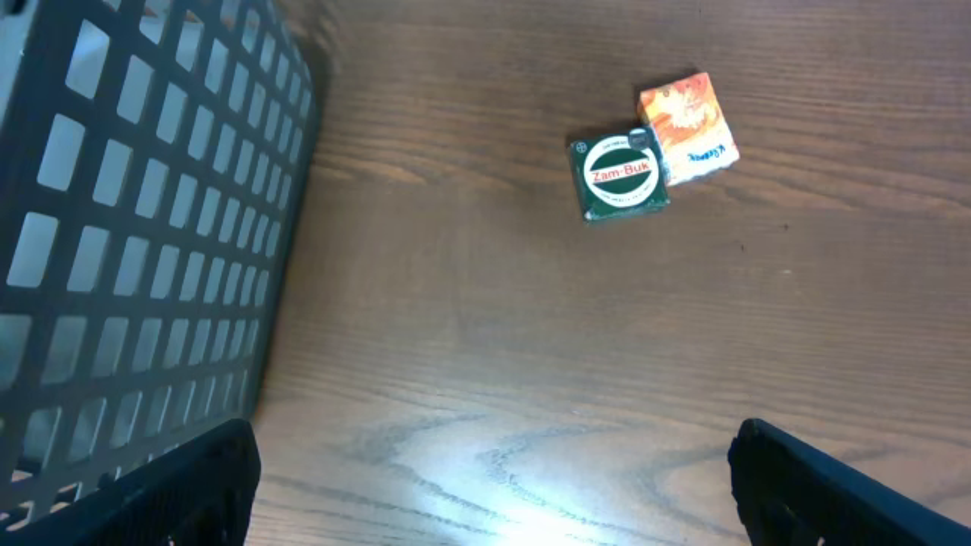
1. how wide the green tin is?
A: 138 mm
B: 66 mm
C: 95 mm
B
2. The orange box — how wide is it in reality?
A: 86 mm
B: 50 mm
B
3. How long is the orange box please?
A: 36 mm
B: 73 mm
B
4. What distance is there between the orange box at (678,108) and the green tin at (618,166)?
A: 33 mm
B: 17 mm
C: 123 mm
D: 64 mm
D
